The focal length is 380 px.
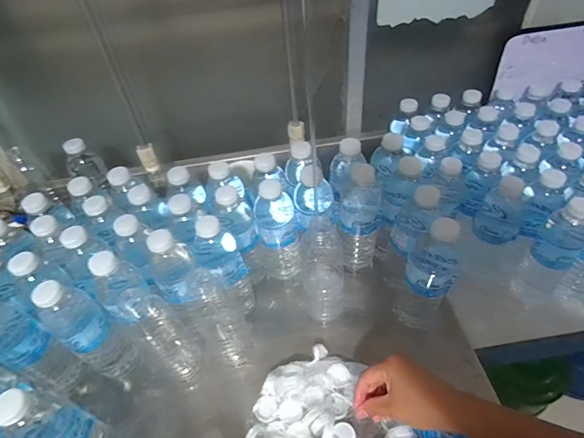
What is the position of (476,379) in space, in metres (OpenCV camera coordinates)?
(0.252, 0.220, 0.523)

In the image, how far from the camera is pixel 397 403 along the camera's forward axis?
417mm

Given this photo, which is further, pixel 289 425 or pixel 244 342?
pixel 244 342

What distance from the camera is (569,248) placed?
556 millimetres

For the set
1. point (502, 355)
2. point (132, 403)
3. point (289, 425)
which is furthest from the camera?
point (502, 355)

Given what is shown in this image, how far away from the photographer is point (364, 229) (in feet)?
1.951

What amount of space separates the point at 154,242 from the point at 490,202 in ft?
1.682

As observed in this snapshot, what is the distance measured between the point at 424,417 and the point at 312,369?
6.74 inches

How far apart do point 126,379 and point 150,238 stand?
9.61 inches

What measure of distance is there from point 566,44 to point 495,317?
1.659 ft

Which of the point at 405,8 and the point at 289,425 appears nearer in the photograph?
the point at 289,425

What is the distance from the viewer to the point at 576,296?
0.622 meters

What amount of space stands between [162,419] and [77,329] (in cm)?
17.9

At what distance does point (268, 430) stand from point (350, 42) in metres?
0.617

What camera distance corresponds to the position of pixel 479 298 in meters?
0.654

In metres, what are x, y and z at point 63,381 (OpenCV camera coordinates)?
(-0.340, 0.242, 0.566)

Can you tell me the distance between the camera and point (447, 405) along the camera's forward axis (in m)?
0.397

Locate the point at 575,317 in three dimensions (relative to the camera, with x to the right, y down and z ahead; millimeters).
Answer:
(457, 159, 614)

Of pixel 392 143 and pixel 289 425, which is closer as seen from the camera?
pixel 289 425

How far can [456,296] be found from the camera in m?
0.670

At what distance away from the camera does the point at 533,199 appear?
2.010 feet

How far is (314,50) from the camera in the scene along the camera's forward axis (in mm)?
679

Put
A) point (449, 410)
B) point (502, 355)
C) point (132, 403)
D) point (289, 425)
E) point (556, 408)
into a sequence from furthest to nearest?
point (556, 408), point (502, 355), point (132, 403), point (289, 425), point (449, 410)
